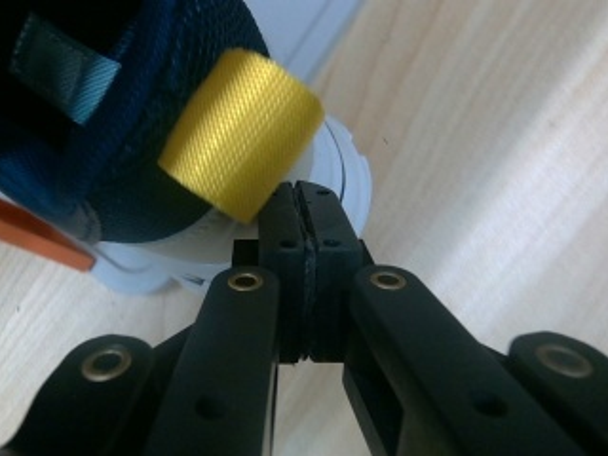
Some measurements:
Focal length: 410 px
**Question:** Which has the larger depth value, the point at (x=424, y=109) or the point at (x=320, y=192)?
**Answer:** The point at (x=424, y=109).

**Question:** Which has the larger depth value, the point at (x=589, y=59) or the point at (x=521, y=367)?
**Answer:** The point at (x=589, y=59).

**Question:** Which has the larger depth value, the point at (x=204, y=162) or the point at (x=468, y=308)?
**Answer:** The point at (x=468, y=308).

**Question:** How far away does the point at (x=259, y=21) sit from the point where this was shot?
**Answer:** 0.173 meters.

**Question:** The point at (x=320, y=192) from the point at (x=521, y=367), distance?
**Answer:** 0.075 meters.

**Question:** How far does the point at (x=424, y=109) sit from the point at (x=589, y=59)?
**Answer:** 0.065 meters.

